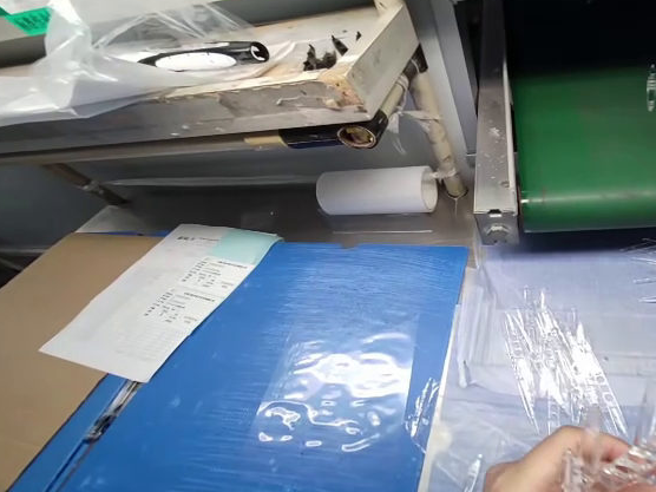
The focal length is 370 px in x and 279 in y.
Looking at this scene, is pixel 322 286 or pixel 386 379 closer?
pixel 386 379

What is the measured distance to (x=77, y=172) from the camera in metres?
0.899

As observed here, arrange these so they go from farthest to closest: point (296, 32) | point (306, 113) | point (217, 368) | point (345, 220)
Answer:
point (345, 220) → point (217, 368) → point (296, 32) → point (306, 113)

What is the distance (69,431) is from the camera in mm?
566

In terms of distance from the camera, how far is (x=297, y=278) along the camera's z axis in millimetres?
576

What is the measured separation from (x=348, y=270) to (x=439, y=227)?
0.154 meters

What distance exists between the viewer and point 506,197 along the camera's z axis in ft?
1.070

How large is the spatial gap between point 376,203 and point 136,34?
338mm

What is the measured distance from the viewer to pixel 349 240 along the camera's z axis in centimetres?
58.4

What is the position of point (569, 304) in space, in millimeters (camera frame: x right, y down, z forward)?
(257, 88, 355)

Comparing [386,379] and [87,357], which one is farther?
[87,357]

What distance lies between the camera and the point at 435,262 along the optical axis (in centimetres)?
48.7

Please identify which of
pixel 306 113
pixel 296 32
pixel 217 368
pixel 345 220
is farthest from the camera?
pixel 345 220

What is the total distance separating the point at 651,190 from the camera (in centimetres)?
26.6

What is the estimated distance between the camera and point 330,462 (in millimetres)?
385

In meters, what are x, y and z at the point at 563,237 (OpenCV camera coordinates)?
(0.295, -0.013, 0.414)

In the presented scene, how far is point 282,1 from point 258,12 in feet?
0.122

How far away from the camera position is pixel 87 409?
1.894ft

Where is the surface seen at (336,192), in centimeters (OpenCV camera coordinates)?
(1.4, -10.5, 57.3)

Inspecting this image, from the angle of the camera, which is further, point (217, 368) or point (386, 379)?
point (217, 368)

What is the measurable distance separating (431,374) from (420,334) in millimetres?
57

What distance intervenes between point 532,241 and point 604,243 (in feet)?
0.289

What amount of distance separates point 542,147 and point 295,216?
0.435 m
